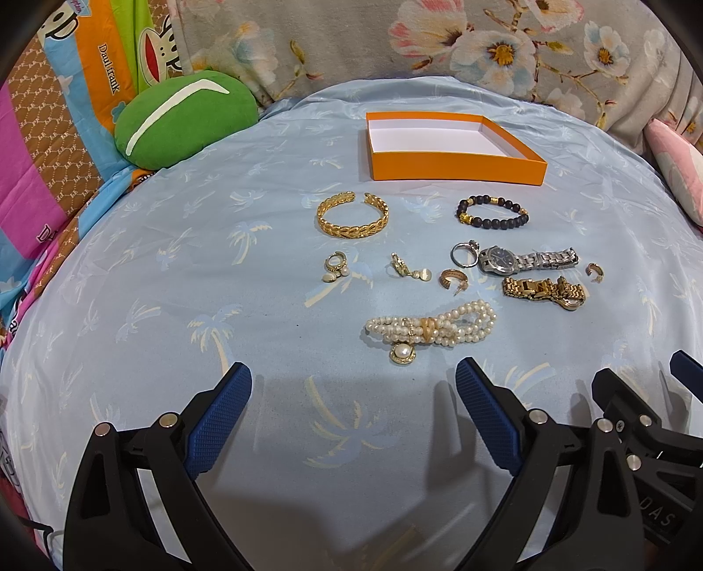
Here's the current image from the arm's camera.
> closer to camera: the silver watch at (527, 260) or the gold cuff at (353, 214)?
the silver watch
> Does the green cushion at (185, 119) or the empty orange box at (456, 166) sit farther from the camera?
the green cushion
> Could you estimate how far the gold watch at (544, 290) is from the camera?
approximately 14.3cm
> How far does the camera sit from the surface at (217, 330)?
approximately 15.5cm
> Camera-to-light blue palm-print sheet at (131, 307) range?
approximately 17.8cm
> Give the depth of the surface at (351, 449) relative to the camera.
approximately 10.4cm
> Which is the more faraway one, the surface at (138, 217) or the surface at (211, 296)?
the surface at (138, 217)
> From where the camera sits, does the surface at (269, 469) lie nearer than the surface at (395, 78)? (yes/no)
yes
